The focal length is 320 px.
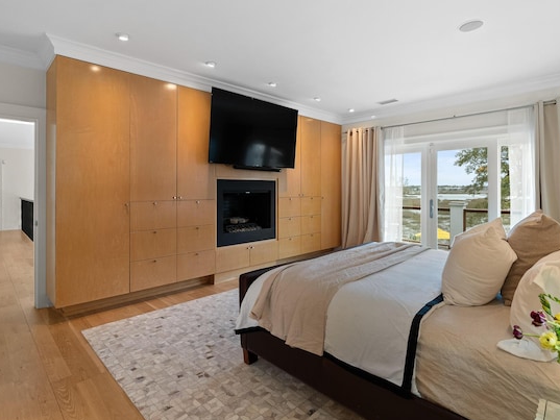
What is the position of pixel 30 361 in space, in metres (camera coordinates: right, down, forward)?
(-1.82, 1.10, 2.26)

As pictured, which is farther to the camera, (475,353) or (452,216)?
(452,216)

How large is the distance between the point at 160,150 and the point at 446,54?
3.19m

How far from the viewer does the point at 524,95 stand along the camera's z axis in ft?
13.4

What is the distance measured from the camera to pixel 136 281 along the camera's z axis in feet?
11.1

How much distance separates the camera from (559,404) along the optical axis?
1.06m

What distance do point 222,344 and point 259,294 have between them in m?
0.76

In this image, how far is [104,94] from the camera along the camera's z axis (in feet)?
10.2

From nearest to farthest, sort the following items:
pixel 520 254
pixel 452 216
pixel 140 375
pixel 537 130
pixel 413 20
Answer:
pixel 520 254, pixel 140 375, pixel 413 20, pixel 537 130, pixel 452 216

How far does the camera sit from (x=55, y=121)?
112 inches

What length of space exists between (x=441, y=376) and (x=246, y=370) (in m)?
1.30

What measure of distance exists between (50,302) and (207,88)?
9.82 feet

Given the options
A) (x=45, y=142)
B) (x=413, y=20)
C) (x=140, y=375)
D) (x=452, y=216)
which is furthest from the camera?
(x=452, y=216)

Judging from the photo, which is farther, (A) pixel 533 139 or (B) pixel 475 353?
(A) pixel 533 139

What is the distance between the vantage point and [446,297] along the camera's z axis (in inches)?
67.7

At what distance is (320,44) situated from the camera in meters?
2.98

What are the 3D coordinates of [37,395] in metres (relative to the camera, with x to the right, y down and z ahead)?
(-1.48, 1.13, 1.89)

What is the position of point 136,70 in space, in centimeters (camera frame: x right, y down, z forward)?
(-154, -149, 330)

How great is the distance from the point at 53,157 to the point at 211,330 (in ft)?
7.20

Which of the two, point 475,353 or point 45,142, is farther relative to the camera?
point 45,142

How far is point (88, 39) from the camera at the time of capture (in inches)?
111

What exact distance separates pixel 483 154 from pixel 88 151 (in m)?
4.95

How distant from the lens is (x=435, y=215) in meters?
4.95
